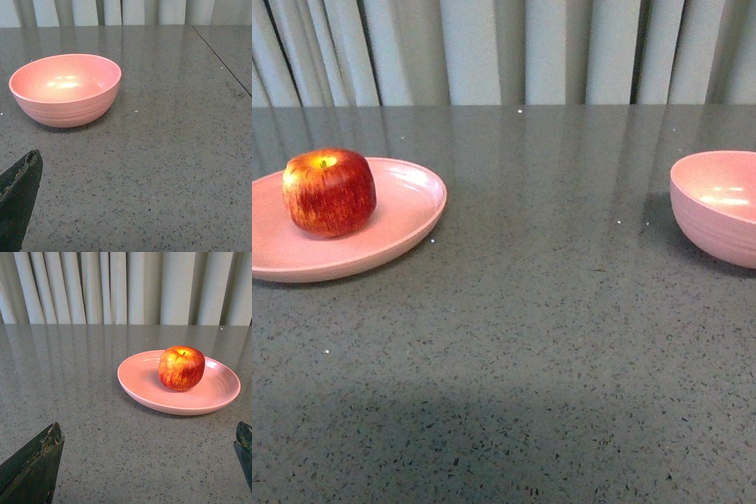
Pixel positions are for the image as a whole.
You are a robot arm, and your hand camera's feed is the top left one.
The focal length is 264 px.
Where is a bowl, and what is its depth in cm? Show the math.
Pixel: (66, 111)
Edge pixels: (13, 94), (118, 87)
Apparent size = √((118 − 13)² + (94 − 87)²) = 105 px
Physical size ≈ 11.5 cm
Distance from the camera = focal length × physical size ÷ apparent size = 264 × 11.5 ÷ 105 = 28.9 cm
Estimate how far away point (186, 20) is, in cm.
75.4
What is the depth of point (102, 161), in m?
0.274
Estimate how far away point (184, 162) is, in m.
0.272
